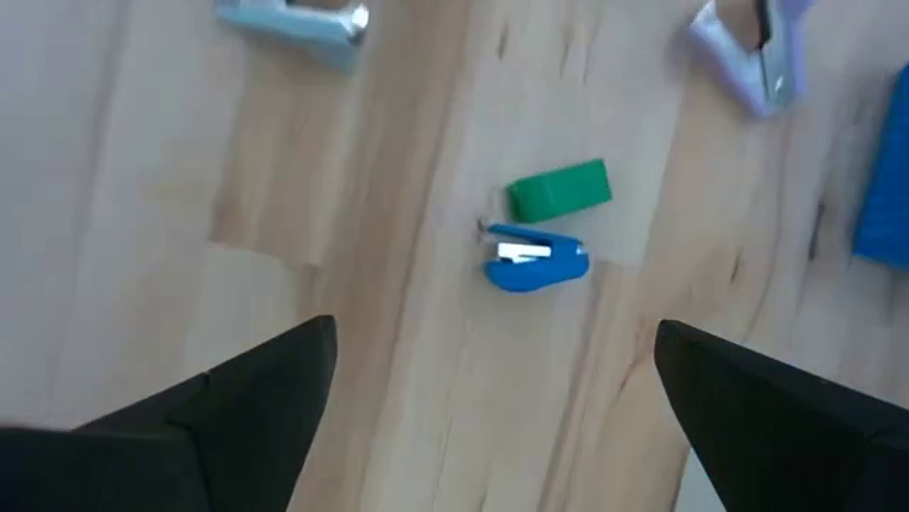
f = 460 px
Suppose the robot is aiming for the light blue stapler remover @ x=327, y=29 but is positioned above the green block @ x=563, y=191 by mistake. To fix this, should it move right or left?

Left

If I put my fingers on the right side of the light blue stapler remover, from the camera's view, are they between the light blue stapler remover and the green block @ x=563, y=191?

Yes

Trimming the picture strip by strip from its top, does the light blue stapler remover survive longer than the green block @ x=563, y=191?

No

